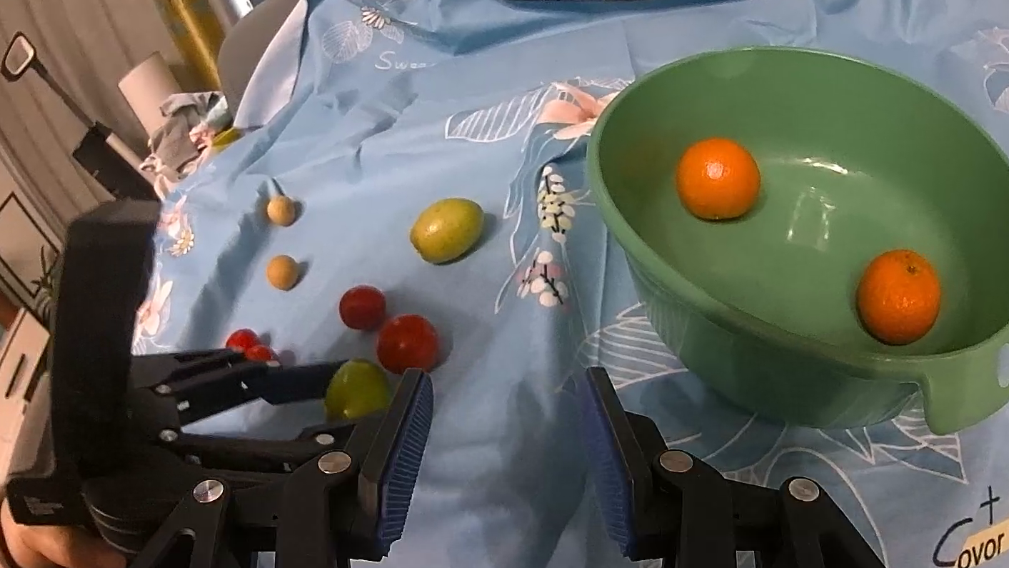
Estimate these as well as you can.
The yellow-green fruit @ <449, 228>: which way does the green bowl @ <870, 163> have to move to get there, right or left?
left
Is the yellow-green fruit @ <449, 228> narrow enough to fit in the gripper, which opens to 2.3 cm? Yes or no?
no
Where the yellow-green fruit @ <449, 228> currently is, that's where the red tomato @ <405, 344> should go; what's the move in the camera's left/right, up/down and forward/back directions? Use centimetres.
right: 1.5 cm, up: 5.9 cm, forward: 4.7 cm
Which vertical direction in the image is the red tomato @ <405, 344> from the green bowl @ <870, 163>? Answer up or down.
down
